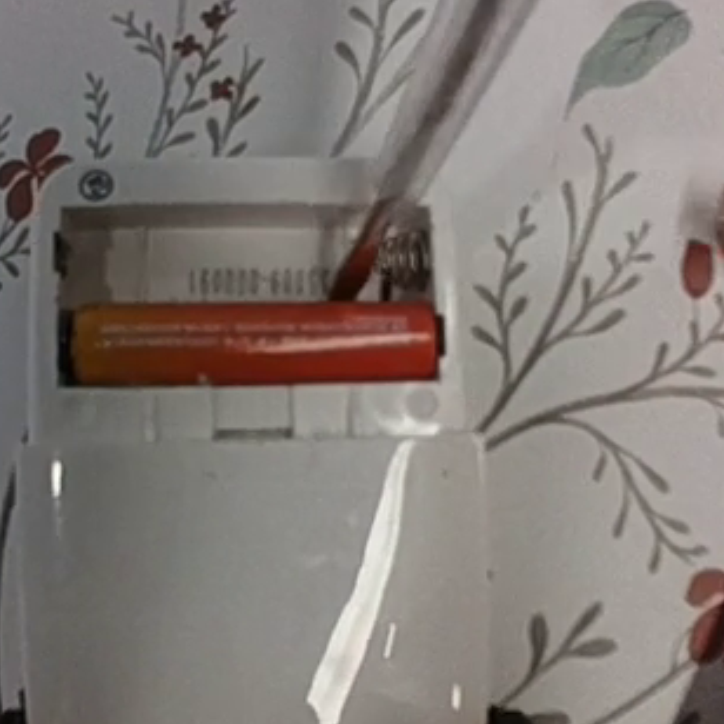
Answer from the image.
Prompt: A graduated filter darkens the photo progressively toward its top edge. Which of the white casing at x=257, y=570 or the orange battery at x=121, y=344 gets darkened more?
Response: The orange battery.

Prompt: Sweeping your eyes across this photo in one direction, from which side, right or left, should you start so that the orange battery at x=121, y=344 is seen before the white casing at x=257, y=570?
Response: Left.

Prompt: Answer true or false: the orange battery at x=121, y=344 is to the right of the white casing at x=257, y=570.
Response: False.

